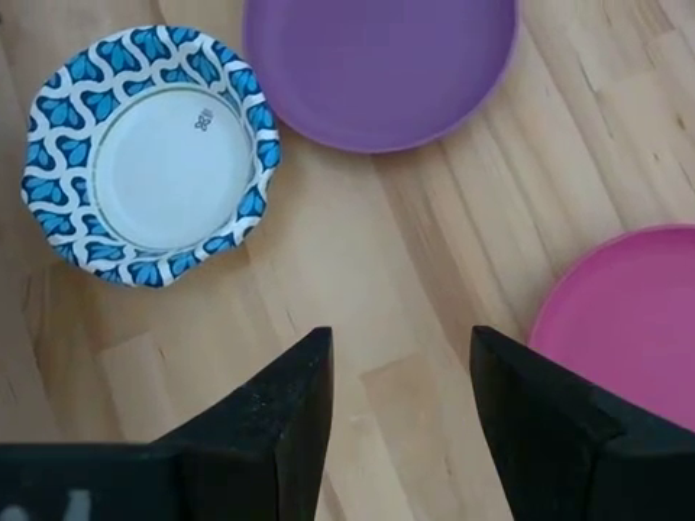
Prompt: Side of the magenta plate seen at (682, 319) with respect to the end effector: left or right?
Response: Right

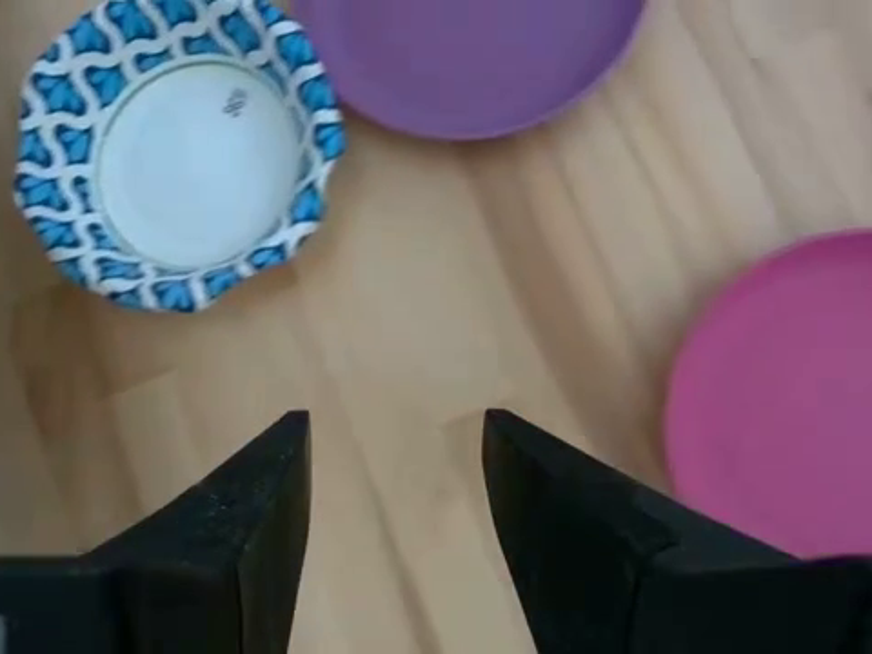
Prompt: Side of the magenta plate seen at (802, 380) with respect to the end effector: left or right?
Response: Right

